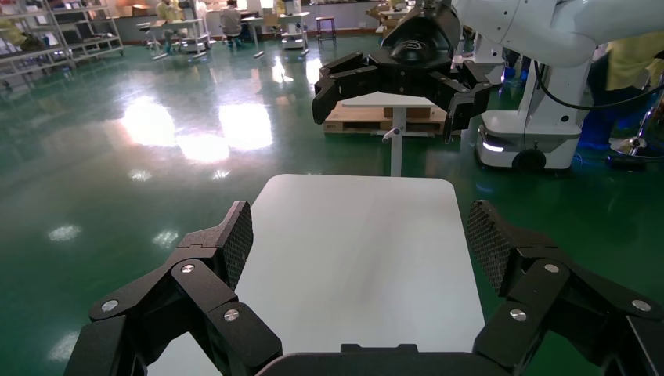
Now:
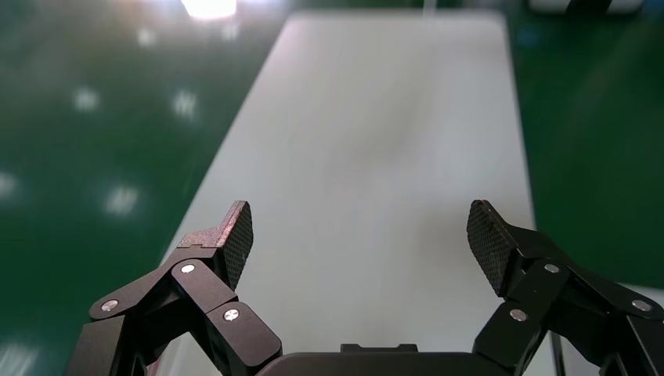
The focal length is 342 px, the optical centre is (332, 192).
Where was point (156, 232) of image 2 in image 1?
out of view
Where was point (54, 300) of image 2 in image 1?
out of view
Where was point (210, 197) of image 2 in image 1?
[171, 351]
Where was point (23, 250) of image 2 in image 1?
out of view
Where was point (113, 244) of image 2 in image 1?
out of view
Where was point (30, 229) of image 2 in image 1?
out of view
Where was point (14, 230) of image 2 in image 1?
out of view
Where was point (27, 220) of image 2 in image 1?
out of view
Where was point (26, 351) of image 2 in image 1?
out of view
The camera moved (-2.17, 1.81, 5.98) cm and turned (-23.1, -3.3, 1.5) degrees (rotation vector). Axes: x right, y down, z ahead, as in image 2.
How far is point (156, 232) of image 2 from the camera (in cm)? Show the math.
Match in image 1: out of view, so can't triangulate
Estimated depth ~ 53.8 cm
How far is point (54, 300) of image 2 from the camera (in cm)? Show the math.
Match in image 1: out of view, so can't triangulate
Estimated depth ~ 48.4 cm
